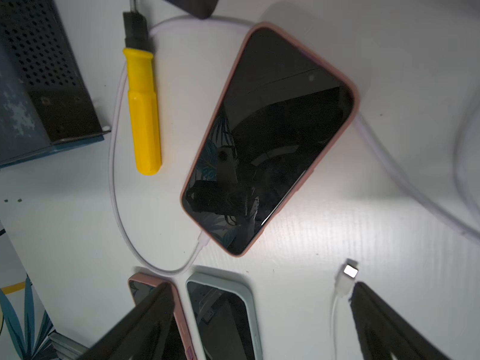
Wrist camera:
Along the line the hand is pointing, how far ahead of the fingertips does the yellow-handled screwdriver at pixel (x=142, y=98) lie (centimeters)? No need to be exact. 10 centimeters
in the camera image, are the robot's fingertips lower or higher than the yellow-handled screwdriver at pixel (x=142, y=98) lower
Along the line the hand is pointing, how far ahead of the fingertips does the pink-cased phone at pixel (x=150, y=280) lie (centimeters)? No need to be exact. 10 centimeters
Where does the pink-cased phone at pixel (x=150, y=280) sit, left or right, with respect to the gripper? left
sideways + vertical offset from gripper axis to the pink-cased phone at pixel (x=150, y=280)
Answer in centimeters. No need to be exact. 14 centimeters left; 12 centimeters down
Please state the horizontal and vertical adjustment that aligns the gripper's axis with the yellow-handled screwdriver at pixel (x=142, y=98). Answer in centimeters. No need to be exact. 9 centimeters left; 7 centimeters up
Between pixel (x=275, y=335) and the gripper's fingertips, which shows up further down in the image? pixel (x=275, y=335)
